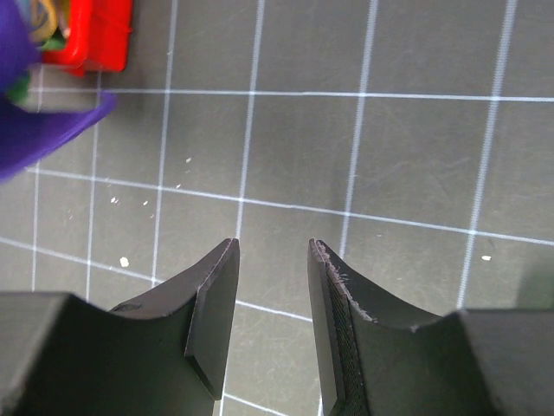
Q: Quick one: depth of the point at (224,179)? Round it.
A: Approx. 14 inches
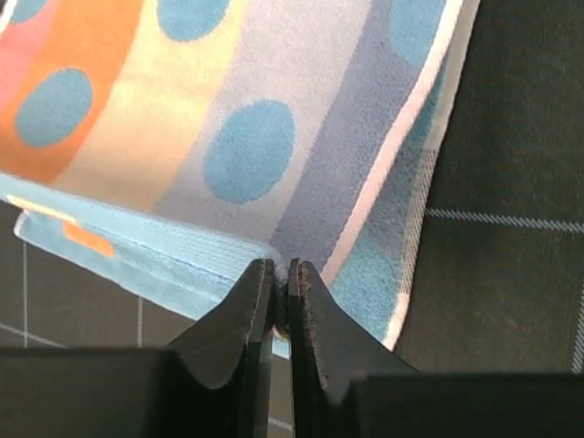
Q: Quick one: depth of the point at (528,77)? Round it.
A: Approx. 7 inches
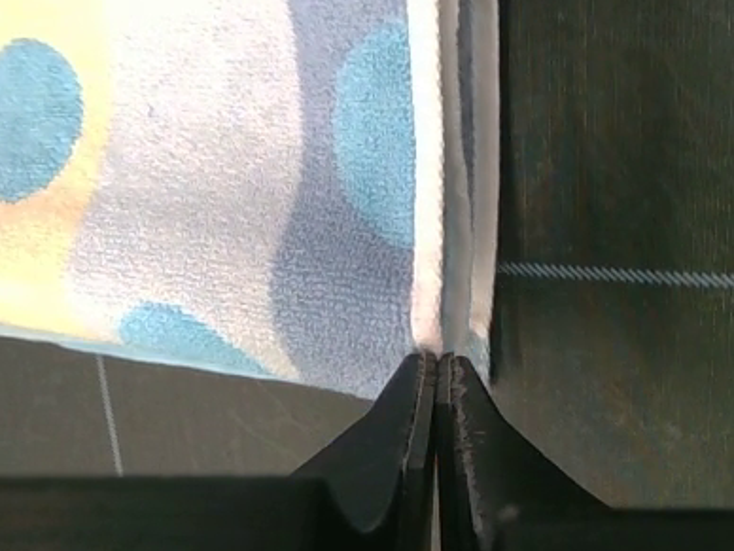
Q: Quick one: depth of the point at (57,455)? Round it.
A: Approx. 11 inches
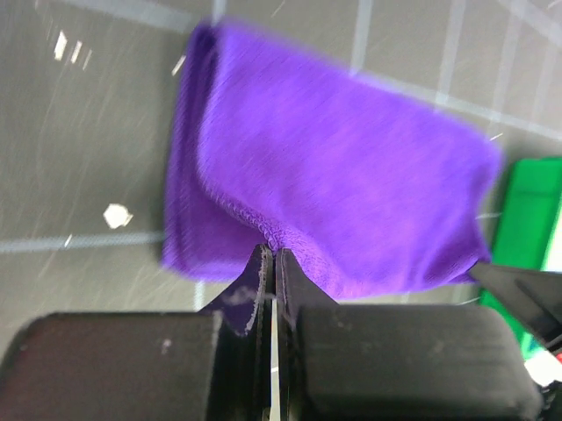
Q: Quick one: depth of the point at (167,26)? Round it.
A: Approx. 7 inches
